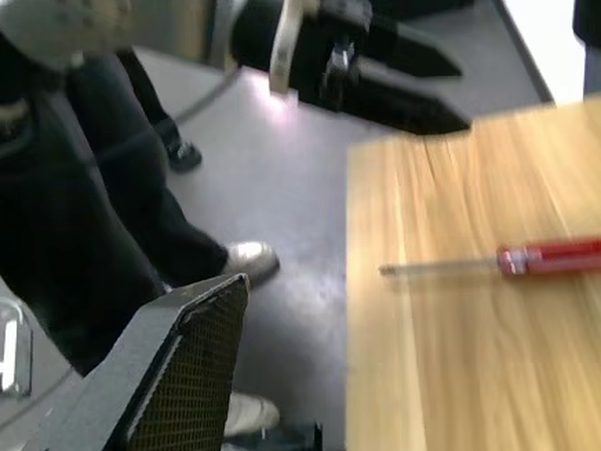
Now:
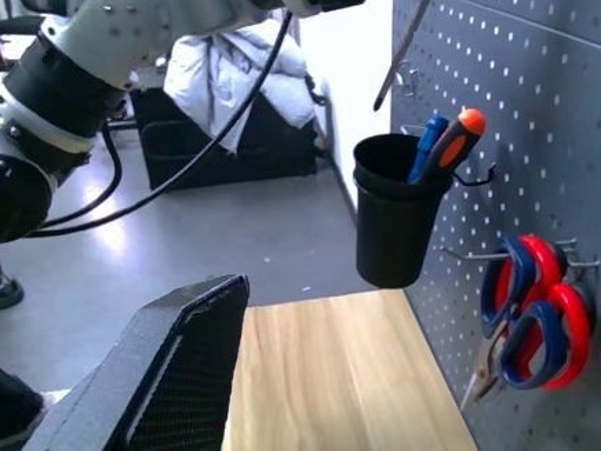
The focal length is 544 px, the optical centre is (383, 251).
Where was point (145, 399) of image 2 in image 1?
on the gripper
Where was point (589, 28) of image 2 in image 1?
out of view
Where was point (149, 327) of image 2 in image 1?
on the gripper
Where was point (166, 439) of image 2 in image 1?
on the gripper
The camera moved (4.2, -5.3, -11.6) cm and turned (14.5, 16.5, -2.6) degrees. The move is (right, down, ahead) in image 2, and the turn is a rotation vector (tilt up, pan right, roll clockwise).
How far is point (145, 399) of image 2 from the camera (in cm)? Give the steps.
In image 1: it moves with the camera, so can't triangulate
Estimated depth: about 6.4 cm
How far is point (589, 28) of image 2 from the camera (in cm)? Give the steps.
In image 1: out of view, so can't triangulate
Estimated depth: about 29.3 cm
